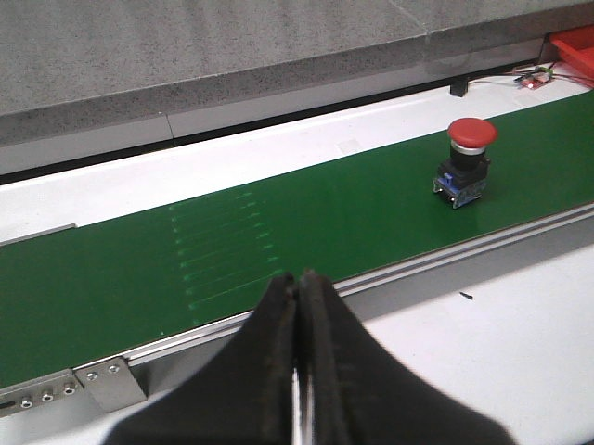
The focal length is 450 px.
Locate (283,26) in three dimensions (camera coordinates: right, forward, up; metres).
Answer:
(-0.021, 0.673, 0.259)

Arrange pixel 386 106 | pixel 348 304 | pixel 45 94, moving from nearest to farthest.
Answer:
pixel 348 304 → pixel 45 94 → pixel 386 106

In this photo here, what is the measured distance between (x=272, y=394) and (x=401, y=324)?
36.5 centimetres

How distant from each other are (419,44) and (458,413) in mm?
634

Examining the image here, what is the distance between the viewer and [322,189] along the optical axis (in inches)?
17.54

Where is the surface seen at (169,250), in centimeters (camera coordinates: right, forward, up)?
(-11.3, 40.1, -4.3)

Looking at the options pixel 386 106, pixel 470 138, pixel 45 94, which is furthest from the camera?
pixel 386 106

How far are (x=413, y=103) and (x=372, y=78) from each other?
7.3 cm

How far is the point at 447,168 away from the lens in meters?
0.40

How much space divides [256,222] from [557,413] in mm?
282

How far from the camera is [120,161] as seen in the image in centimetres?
61.2

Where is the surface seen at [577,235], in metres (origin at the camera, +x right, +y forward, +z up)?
(0.286, 0.469, -0.034)

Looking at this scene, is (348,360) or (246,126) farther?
(246,126)

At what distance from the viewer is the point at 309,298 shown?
0.10 meters

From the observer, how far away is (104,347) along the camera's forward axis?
335mm

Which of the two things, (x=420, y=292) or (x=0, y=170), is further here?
(x=0, y=170)

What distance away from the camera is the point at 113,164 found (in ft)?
2.00

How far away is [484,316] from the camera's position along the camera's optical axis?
16.11 inches

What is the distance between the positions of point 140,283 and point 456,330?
0.27m

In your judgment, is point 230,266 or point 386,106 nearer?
point 230,266

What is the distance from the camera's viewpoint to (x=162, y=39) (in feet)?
2.17

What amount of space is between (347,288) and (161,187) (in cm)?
30.2

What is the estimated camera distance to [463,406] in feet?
0.21
